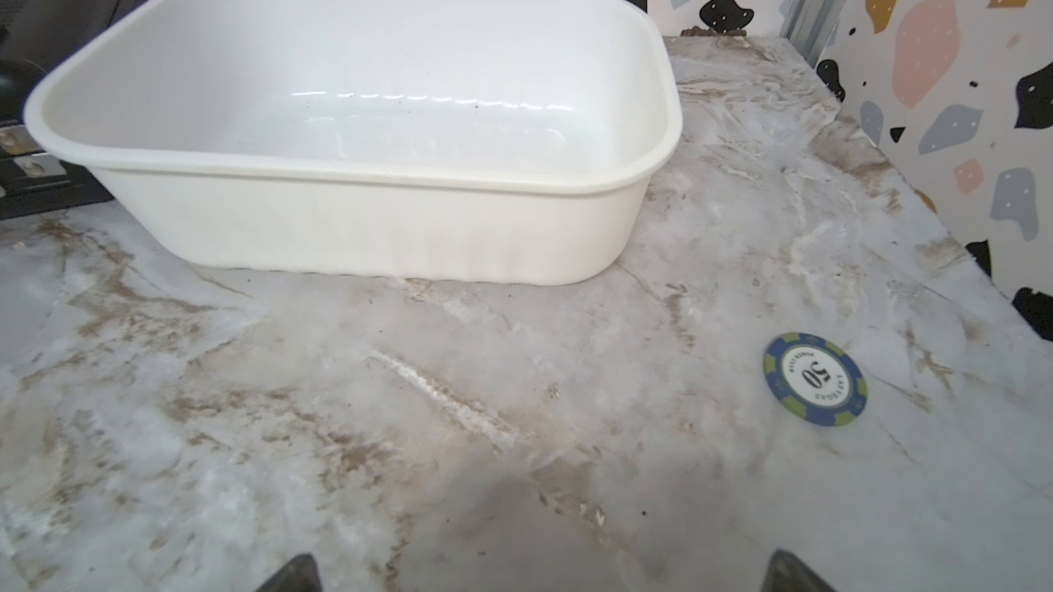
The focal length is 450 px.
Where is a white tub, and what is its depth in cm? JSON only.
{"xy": [403, 125], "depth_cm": 27.7}
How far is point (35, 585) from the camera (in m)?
0.13
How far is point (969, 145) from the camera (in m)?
0.28
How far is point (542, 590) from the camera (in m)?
0.14
